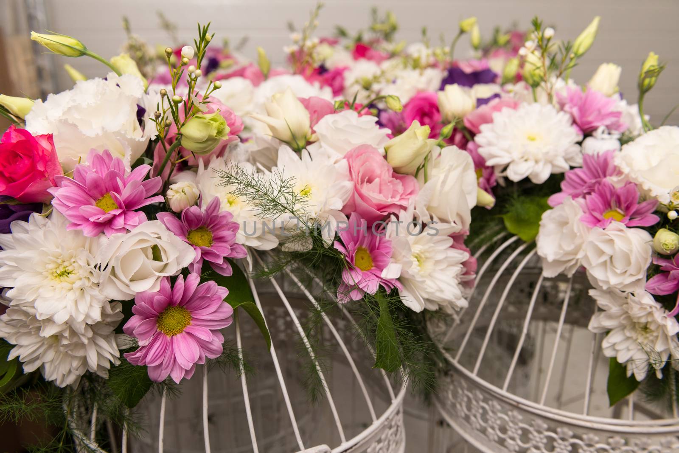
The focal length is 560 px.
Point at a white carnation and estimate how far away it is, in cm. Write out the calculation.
Pixel: (93, 119)
Edge pixels: (26, 125), (151, 113)
Size in pixels = sqrt((151 - 26)^2 + (125 - 113)^2) = 126 px
Real size ≈ 7.3 cm
Distance from the camera = focal length * real size / size in pixels = 560 * 7.3 / 126 = 32.4 cm
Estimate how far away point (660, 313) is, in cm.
35.5
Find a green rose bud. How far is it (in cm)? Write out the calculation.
Pixel: (60, 44)
Edge pixels: (30, 35), (86, 51)
Size in pixels = sqrt((86 - 30)^2 + (51 - 35)^2) = 58 px
Real size ≈ 3.7 cm
Distance from the camera = focal length * real size / size in pixels = 560 * 3.7 / 58 = 35.7 cm
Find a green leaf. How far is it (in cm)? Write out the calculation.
Pixel: (242, 297)
Edge pixels: (229, 260), (270, 347)
Size in pixels = sqrt((270 - 229)^2 + (347 - 260)^2) = 96 px
Real size ≈ 5.9 cm
Distance from the camera = focal length * real size / size in pixels = 560 * 5.9 / 96 = 34.4 cm
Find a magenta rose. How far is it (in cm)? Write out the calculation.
Pixel: (376, 185)
Edge pixels: (352, 149), (397, 213)
Size in pixels = sqrt((397 - 352)^2 + (213 - 149)^2) = 78 px
Real size ≈ 4.9 cm
Distance from the camera = focal length * real size / size in pixels = 560 * 4.9 / 78 = 35.2 cm
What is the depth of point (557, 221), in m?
0.400
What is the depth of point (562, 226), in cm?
40.1
